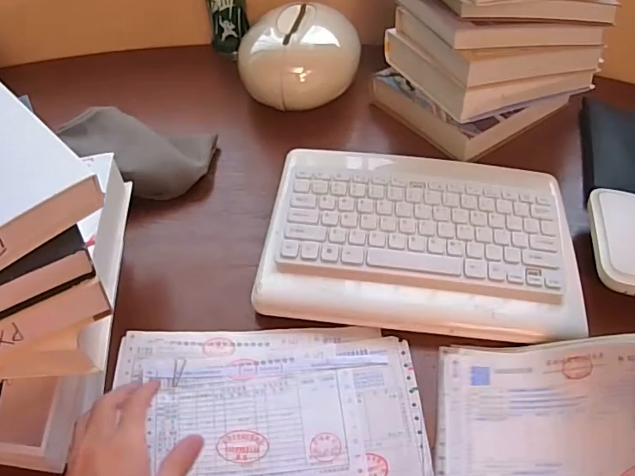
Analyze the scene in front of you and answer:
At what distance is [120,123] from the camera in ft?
2.012

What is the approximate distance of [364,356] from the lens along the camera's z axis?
457 millimetres

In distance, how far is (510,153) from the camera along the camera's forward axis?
2.174ft

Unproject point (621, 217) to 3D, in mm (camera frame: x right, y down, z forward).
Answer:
(334, -32, 510)

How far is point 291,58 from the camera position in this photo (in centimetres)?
67.0

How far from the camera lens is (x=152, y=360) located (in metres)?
0.454

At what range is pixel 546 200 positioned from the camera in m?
0.522

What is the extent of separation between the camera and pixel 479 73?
563 mm

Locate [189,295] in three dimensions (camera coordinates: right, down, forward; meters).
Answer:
(-0.130, 0.058, 0.524)

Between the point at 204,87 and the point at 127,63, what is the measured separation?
0.515 ft

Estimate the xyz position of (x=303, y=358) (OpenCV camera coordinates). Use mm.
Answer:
(-11, 105, 458)

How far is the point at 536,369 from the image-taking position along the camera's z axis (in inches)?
16.91

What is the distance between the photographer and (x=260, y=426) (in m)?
0.417

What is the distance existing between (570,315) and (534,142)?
308 mm
